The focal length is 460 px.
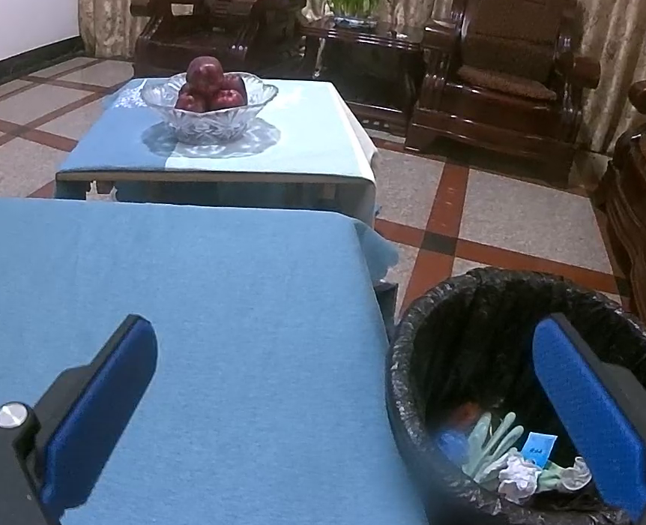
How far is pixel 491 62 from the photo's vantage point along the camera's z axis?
7.184 ft

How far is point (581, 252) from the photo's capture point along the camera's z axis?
4.963 feet

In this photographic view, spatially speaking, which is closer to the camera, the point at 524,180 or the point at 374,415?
the point at 374,415

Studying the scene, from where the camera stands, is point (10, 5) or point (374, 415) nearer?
point (374, 415)

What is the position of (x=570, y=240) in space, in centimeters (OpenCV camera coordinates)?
(93.9, -5.9, 157.4)

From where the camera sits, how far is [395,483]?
0.34 m

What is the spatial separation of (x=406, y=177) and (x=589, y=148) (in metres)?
1.45

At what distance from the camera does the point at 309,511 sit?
0.32 meters

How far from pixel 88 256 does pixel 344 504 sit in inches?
16.72

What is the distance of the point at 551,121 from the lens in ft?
5.89

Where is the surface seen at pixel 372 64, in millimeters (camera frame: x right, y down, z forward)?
(260, -1039, 2258)

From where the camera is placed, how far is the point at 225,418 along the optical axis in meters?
0.39

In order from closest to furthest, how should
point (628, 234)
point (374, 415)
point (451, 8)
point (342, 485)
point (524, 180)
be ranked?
point (342, 485), point (374, 415), point (628, 234), point (524, 180), point (451, 8)

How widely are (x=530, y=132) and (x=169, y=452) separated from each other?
6.500ft

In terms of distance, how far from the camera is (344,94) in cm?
236.3

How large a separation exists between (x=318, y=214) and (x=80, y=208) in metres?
0.36

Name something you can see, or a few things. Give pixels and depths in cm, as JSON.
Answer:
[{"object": "blue-cloth tabletop", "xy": [82, 303], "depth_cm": 47.3}]

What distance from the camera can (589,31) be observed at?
2101 millimetres
